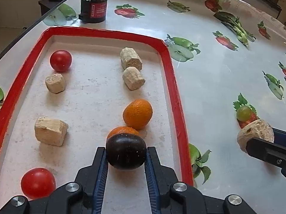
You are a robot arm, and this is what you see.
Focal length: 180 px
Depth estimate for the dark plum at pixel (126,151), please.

The dark plum at pixel (126,151) sits 11.4 cm from the camera.

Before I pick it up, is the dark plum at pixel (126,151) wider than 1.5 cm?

Yes

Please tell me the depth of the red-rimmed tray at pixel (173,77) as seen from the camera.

In this image, the depth of the red-rimmed tray at pixel (173,77) is roughly 24.9 cm.

